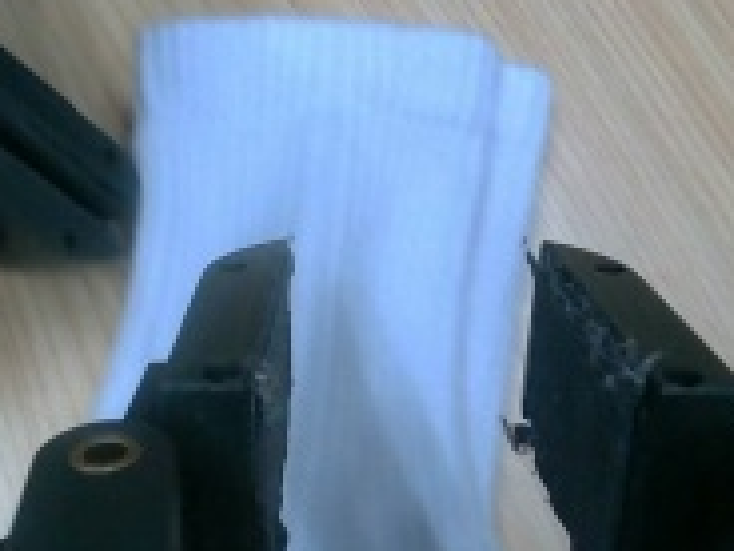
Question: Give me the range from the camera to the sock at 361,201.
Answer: 16.7 centimeters

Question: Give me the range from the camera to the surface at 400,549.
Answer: 14.4 centimeters

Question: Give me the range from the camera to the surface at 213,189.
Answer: 16.7 centimeters

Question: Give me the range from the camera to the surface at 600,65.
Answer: 19.2 centimeters

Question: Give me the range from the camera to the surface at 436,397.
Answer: 15.4 centimeters

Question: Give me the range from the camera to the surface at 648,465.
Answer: 7.4 centimeters

